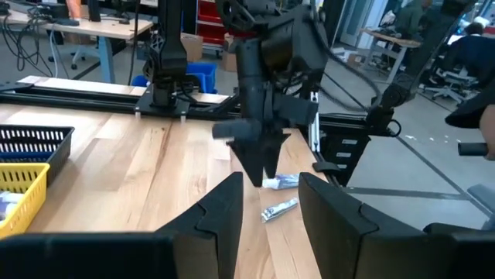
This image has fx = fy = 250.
The TCP must translate sideways to align with the yellow bin at 23,177, by 12.6 in to the left.
The z-distance from the camera to the yellow bin at 23,177 is 13.3 in.
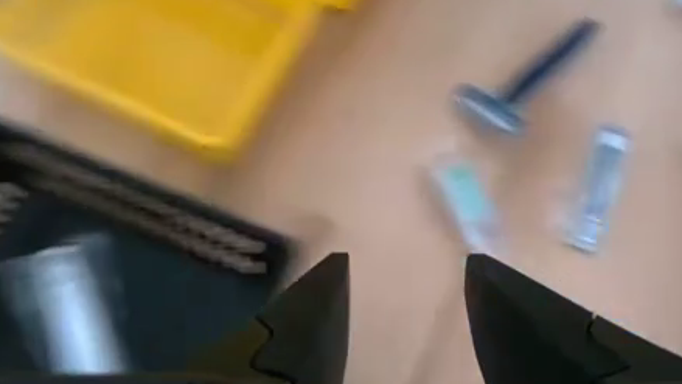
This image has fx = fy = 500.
The TCP must translate sideways to align with the yellow bin at 145,2, by 5.5 in to the left.
The z-distance from the camera to the yellow bin at 145,2 is 11.6 in.
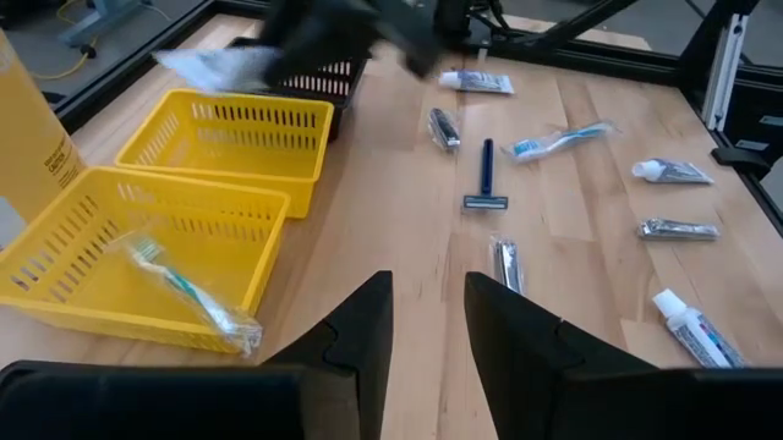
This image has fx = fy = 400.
The TCP must translate sideways to align with the yellow bin at 242,139, by 6.5 in to the left.
The z-distance from the camera to the black bin at 330,84 is 18.6 in.
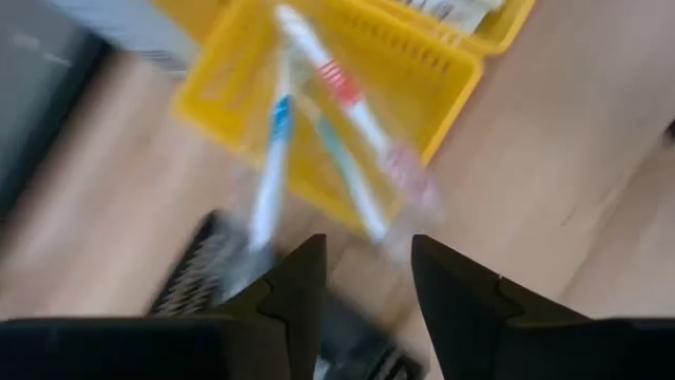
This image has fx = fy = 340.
The TCP must translate sideways to align with the small yellow slotted plastic bin at 418,75, by 1.5 in to the right.
The z-distance from the camera to the toothbrush at 266,215 is 7.0 in.
